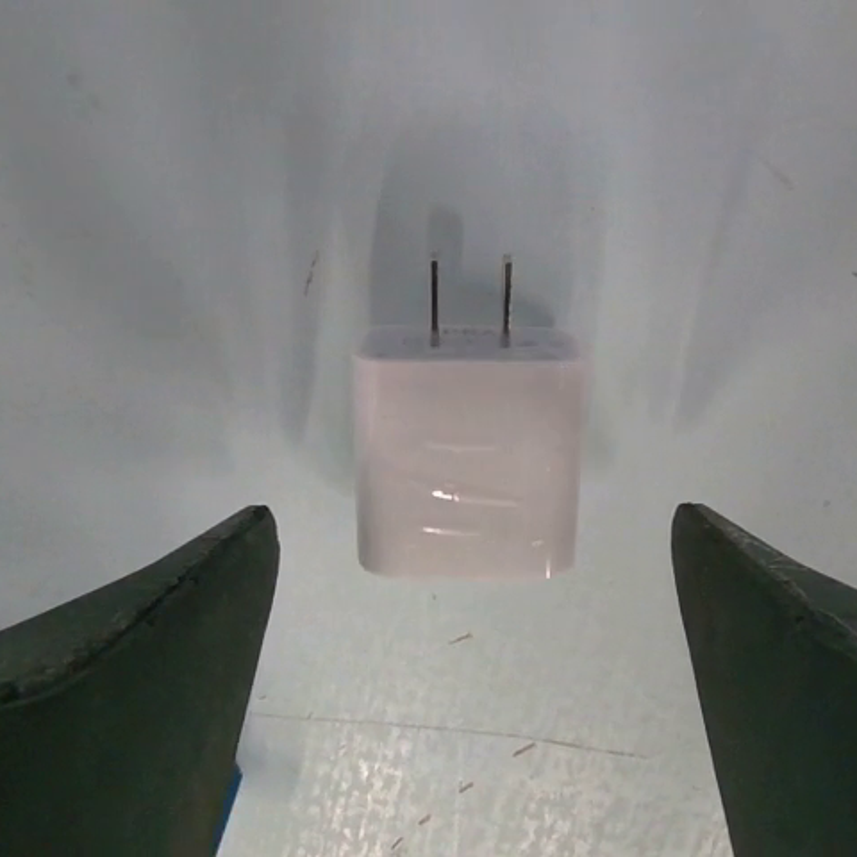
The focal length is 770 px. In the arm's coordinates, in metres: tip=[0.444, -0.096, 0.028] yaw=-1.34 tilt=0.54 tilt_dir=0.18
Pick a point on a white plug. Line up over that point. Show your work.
White plug: pixel (472, 461)
Going straight down, the gripper lands at: (473, 521)
Gap right in the image ≈ 0.000 m
Gap up in the image ≈ 0.016 m
Image right, in the arm's axes = (cos(yaw), sin(yaw)) = (cos(-1.34), sin(-1.34)) = (0.229, -0.973)
Image up, in the arm's axes = (-sin(yaw), cos(yaw)) = (0.973, 0.229)
Move = gap right × image right + gap up × image up = 0.000 × (0.229, -0.973) + 0.016 × (0.973, 0.229) = (0.016, 0.004) m
Goal = tip + move = (0.444, -0.096) + (0.016, 0.004) = (0.460, -0.092) m
Length of the move = √(0.016² + 0.004²) = 0.016 m
Already lined up (within 0.02 m)? 0.016 < 0.02, so yes
